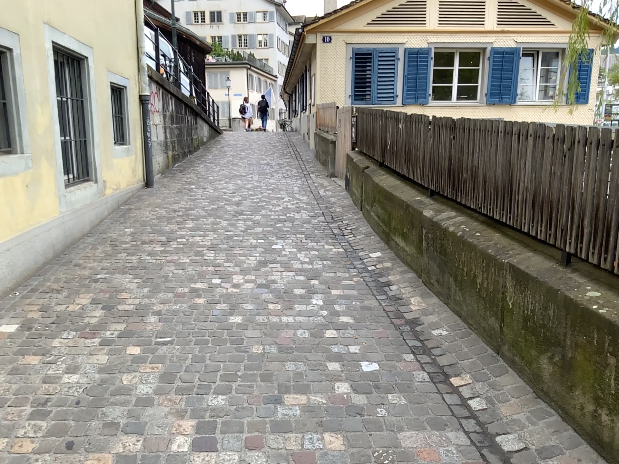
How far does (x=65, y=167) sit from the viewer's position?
4.61 m

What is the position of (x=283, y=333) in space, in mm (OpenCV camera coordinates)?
(-131, 622, 3152)

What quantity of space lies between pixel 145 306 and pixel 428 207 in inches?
86.9

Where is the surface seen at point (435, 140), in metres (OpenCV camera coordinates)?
(1.04, -0.73, 4.09)

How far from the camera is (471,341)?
121 inches

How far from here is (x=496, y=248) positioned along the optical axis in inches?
112

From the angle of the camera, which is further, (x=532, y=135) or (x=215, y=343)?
(x=215, y=343)

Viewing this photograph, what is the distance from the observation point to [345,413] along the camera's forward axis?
93.6 inches

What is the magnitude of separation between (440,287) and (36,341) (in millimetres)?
2639

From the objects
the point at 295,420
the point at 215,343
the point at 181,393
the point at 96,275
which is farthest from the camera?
the point at 96,275

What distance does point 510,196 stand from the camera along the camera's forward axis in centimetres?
296

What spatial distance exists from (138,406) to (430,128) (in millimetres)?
3020

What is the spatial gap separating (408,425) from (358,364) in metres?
0.55

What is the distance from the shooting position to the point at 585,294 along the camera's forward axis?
218cm

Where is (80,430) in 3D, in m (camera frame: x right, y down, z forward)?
(-0.95, 0.84, 2.18)

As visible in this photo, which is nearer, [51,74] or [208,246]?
[51,74]

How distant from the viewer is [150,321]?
3.25 metres

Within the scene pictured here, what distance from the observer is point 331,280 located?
4.13 m

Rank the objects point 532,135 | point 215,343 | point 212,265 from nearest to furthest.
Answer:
point 532,135
point 215,343
point 212,265

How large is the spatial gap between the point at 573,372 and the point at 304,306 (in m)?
1.79

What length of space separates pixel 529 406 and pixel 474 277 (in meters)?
0.93

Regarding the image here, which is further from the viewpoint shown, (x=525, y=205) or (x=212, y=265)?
(x=212, y=265)

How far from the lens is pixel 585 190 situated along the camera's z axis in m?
2.30
